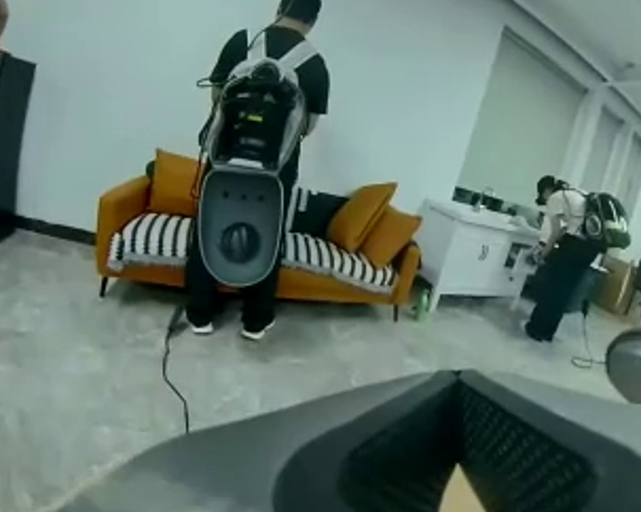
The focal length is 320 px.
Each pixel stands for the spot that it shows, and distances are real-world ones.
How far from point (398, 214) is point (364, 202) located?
25.2cm

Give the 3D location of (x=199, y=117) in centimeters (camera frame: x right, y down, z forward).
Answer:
(-78.7, -81.9, 197.4)

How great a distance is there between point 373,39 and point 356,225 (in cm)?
130.1

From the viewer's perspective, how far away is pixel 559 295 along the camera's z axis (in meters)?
1.84

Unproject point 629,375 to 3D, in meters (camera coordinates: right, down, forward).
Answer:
(0.113, 0.053, 0.083)

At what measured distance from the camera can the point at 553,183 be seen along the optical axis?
1.93 m

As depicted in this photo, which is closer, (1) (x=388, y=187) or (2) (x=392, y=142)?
(1) (x=388, y=187)

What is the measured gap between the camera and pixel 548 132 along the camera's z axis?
2.53 m

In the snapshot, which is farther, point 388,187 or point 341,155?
point 341,155

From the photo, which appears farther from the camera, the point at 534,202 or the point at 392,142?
the point at 534,202

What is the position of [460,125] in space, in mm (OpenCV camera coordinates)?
(1062, -1050, 2248)

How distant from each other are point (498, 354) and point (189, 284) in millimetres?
1764

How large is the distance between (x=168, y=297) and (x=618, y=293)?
424.8 centimetres

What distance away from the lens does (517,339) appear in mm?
1987

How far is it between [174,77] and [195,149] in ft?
1.49

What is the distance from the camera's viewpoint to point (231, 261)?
4.216 ft

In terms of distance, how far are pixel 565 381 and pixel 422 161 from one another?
187.2cm

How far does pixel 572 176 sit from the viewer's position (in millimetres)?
2647

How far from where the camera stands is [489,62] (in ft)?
6.79

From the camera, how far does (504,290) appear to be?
2365 millimetres

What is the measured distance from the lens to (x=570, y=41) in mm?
1897
